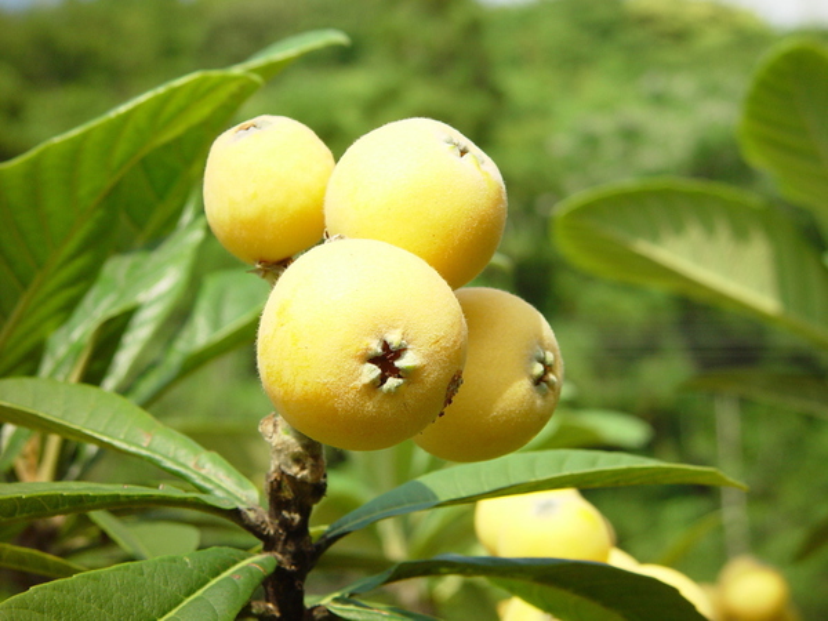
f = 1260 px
Q1. From the camera's point of view, is the yellow fruit @ (362, 345) or the green leaf @ (523, 479) farther away?
A1. green leaf

Q2. Depth estimate for the cluster of loquat fruit @ (384, 287), please. (Unit: cm) Roughly is fine. Digits only.
A2. 22

Q3. The spot at pixel (22, 287) is how far from the camera? (Unit: cm) Roughly is fine. Digits only.
A3. 34

Q4. Camera-to-spot at pixel (427, 225) range? (Unit: cm) Roughly is fine. Digits only.
A4. 24

Q5. How far into the scene is the spot at pixel (505, 304), counting from the camera? (Unit: cm) Roughly is fine. Digits only.
A5. 25

